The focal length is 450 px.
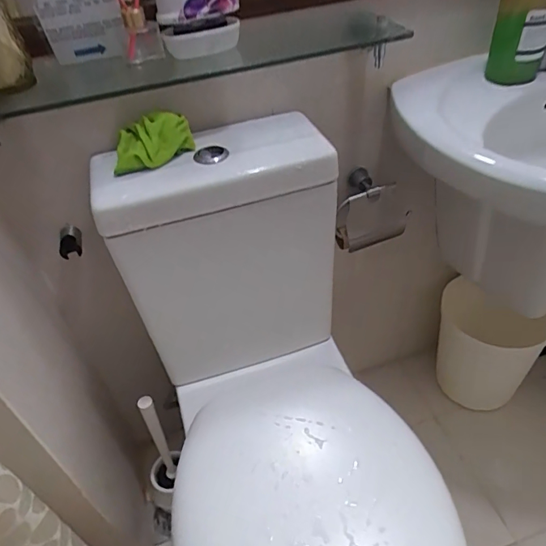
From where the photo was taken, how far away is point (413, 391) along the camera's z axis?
128.4 centimetres

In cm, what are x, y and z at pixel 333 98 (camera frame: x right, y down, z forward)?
(9.0, -26.0, 67.5)

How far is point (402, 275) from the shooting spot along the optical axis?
100.3cm

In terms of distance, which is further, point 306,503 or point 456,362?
point 456,362

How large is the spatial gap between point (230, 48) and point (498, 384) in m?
0.928

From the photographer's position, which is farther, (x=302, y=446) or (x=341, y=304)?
(x=341, y=304)

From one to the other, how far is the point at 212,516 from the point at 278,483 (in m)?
0.099

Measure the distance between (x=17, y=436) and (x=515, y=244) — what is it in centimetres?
74.7

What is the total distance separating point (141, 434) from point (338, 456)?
0.605 meters

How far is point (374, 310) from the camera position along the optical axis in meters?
1.085

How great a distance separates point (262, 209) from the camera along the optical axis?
610 millimetres

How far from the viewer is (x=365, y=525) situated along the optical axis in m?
0.567

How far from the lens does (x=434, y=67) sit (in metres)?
0.721

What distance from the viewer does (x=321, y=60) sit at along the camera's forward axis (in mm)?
577

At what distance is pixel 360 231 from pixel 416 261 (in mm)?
190

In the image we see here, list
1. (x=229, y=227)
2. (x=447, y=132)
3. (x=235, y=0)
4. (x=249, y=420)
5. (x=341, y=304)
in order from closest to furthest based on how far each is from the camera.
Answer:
(x=235, y=0) → (x=229, y=227) → (x=249, y=420) → (x=447, y=132) → (x=341, y=304)

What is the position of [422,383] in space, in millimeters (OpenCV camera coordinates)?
(418, 309, 1265)

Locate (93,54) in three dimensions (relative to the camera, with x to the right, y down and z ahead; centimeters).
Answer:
(-22.5, -27.4, 56.8)

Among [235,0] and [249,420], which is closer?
[235,0]

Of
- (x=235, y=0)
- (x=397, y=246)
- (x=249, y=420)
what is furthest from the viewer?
(x=397, y=246)

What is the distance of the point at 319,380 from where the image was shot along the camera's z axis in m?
0.740

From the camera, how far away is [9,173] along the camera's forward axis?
26.91 inches

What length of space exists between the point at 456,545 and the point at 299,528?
189 mm
